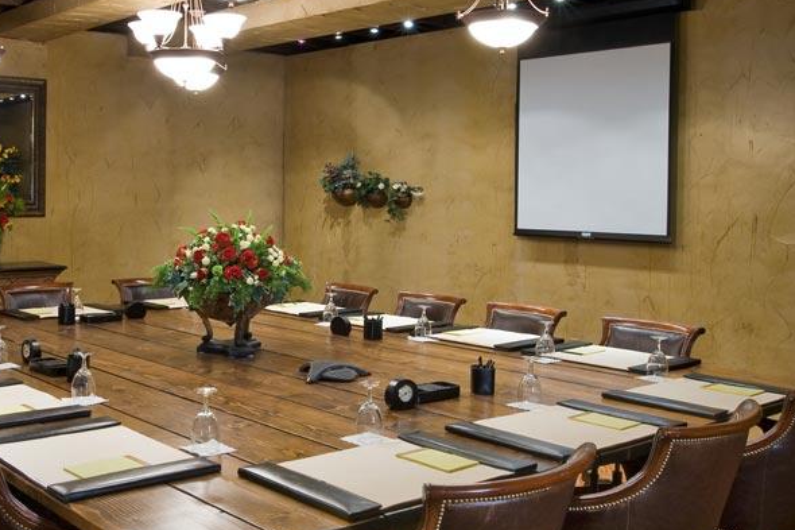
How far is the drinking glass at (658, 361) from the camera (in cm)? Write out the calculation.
Opposite edges: (655, 337), (658, 378)
True size ≈ 15.3 cm
Apparent size = √((658 - 655)² + (378 - 337)²) = 41 px
Focal length ≈ 990 px
Depth = focal length · true size / apparent size = 990 · 15.3 / 41 = 369.4 cm
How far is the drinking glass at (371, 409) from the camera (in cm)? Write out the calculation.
Opposite edges: (370, 377), (370, 432)
True size ≈ 15.4 cm
Apparent size = 432 - 377 = 55 px
Depth = focal length · true size / apparent size = 990 · 15.4 / 55 = 277.2 cm
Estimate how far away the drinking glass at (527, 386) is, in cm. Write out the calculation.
Opposite edges: (529, 357), (527, 409)
True size ≈ 17.1 cm
Apparent size = √((529 - 527)² + (409 - 357)²) = 52 px
Depth = focal length · true size / apparent size = 990 · 17.1 / 52 = 325.6 cm
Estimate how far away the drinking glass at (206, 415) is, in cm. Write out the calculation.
Opposite edges: (204, 385), (204, 444)
True size ≈ 15.6 cm
Apparent size = 444 - 385 = 59 px
Depth = focal length · true size / apparent size = 990 · 15.6 / 59 = 261.8 cm
